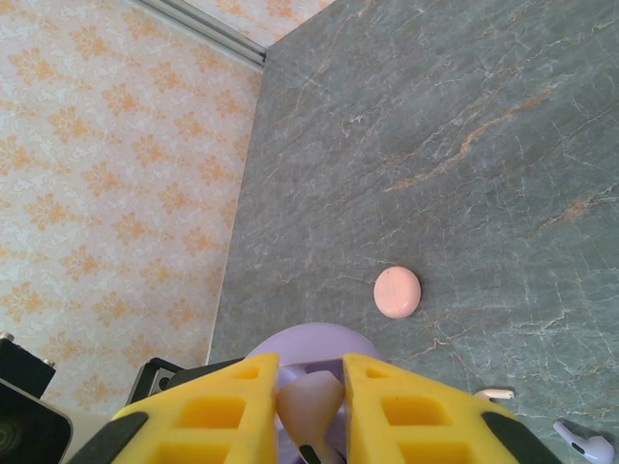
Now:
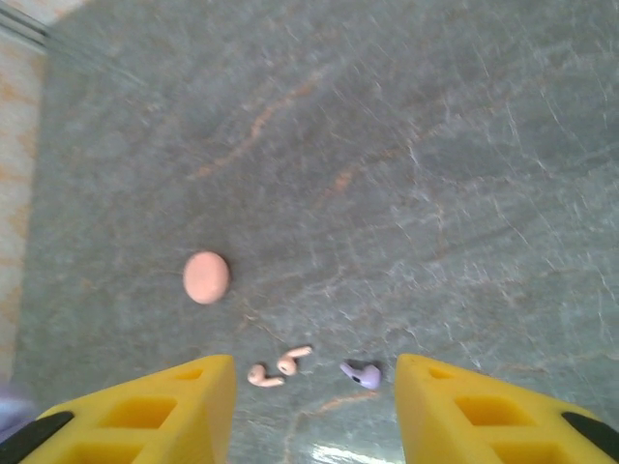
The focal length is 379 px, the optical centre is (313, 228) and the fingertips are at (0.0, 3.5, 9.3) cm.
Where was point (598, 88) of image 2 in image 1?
out of view
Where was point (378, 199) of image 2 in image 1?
out of view
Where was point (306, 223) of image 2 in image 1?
[520, 253]
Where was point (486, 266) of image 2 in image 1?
out of view
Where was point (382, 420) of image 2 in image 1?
out of view
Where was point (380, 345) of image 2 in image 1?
[615, 415]
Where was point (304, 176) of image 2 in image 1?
[522, 200]
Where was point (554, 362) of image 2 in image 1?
out of view
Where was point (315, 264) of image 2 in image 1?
[528, 300]
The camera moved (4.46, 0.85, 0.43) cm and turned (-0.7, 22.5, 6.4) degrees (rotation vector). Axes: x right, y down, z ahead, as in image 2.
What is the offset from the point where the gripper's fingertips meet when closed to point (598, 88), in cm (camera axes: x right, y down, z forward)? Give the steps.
Match in image 1: out of view, so can't triangulate
Depth ≈ 23.4 cm
Right of the camera ≈ 17.8 cm
Down from the camera ≈ -8.8 cm
From the fingertips = (right, down, depth) - fingertips = (17.8, -8.8, 23.4) - (0.0, 3.5, 9.3) = (17.8, -12.3, 14.1) cm
Between the fingers? no
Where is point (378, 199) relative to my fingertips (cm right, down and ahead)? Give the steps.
Match in image 1: out of view, so can't triangulate
Depth ≈ 29.8 cm
Right of the camera = (x - centre x) · depth / focal length = (378 - 313) · 29.8 / 379 = 5.1 cm
Down from the camera = (y - centre y) · depth / focal length = (199 - 228) · 29.8 / 379 = -2.3 cm
From the fingertips = (right, down, depth) - fingertips = (5.1, -2.3, 29.8) - (0.0, 3.5, 9.3) = (5.1, -5.8, 20.5) cm
Between the fingers? no
